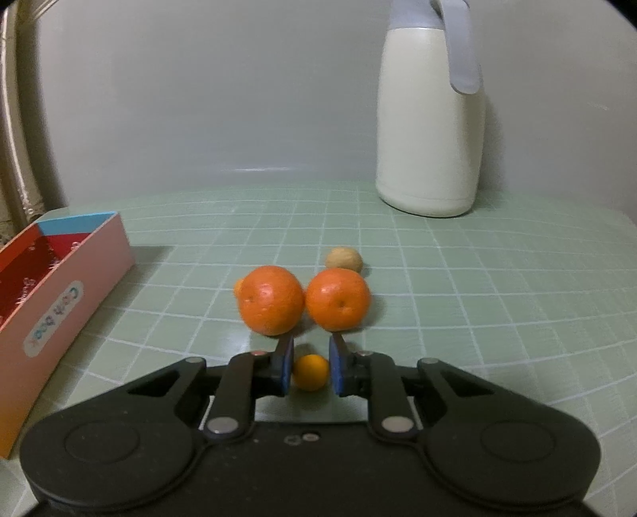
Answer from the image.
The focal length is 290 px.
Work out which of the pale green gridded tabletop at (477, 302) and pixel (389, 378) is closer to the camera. Closer: pixel (389, 378)
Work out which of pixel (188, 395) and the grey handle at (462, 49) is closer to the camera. Closer: pixel (188, 395)
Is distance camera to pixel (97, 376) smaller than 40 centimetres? yes
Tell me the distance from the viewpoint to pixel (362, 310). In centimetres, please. 17.6 centimetres from the camera.
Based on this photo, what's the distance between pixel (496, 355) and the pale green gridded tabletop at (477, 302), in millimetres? approx 53 millimetres
